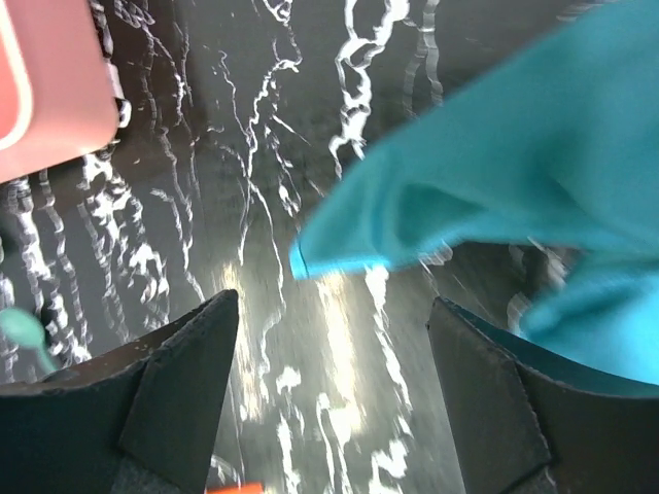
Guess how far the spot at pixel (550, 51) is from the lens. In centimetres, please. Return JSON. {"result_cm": 18.9}
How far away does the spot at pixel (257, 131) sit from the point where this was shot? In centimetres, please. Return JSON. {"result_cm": 26.6}
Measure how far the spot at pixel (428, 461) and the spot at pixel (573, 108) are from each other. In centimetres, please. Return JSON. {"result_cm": 22.3}
